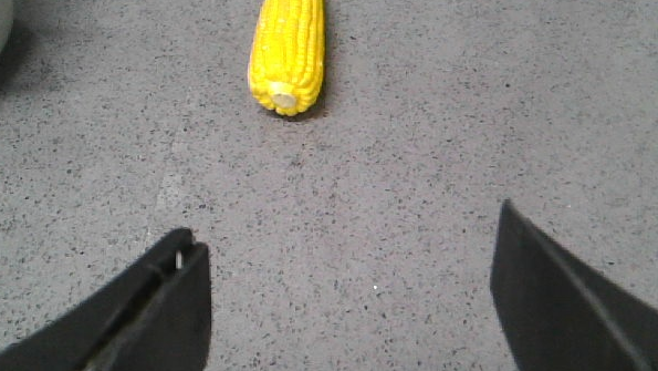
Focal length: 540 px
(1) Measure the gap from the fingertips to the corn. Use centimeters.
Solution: 25.0 centimetres
